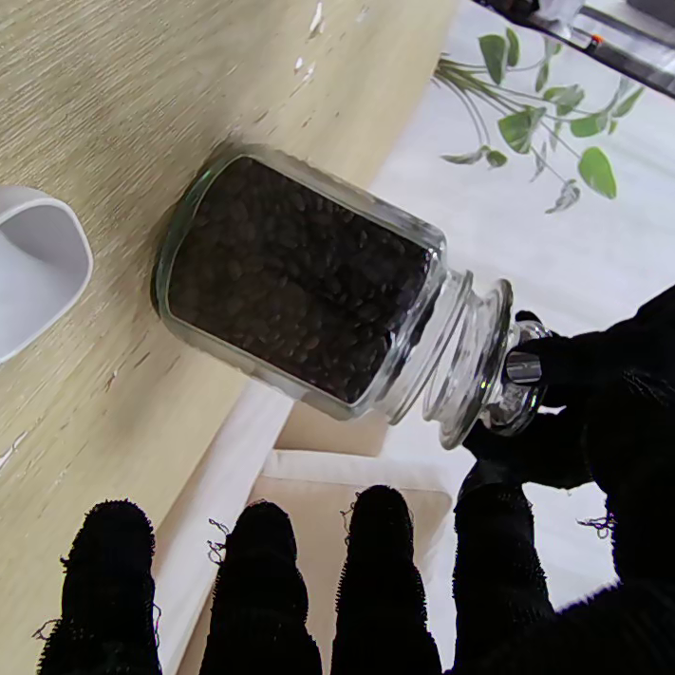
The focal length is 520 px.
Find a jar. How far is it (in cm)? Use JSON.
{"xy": [307, 283], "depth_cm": 23.8}
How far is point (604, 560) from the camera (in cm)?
58.7
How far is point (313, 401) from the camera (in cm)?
27.2
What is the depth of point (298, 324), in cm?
24.1
